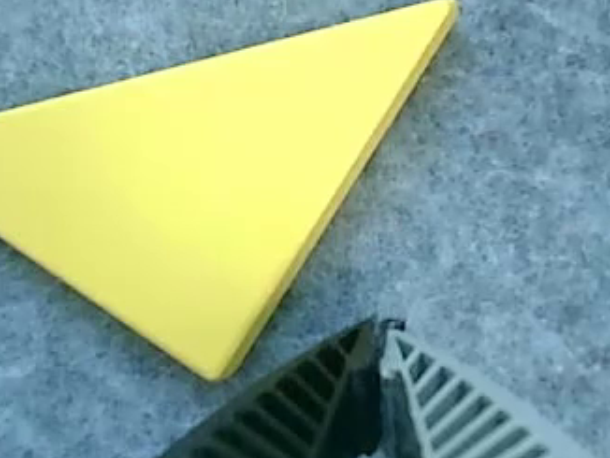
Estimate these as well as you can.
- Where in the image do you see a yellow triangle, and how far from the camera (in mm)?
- (188, 189), 128 mm
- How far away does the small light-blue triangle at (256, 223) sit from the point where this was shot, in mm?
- I can't find the small light-blue triangle in this picture.
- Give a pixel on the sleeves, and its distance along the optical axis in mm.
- This photo doesn't show any sleeves.
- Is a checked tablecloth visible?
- no
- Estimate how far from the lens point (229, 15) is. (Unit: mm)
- It's roughly 137 mm from the lens.
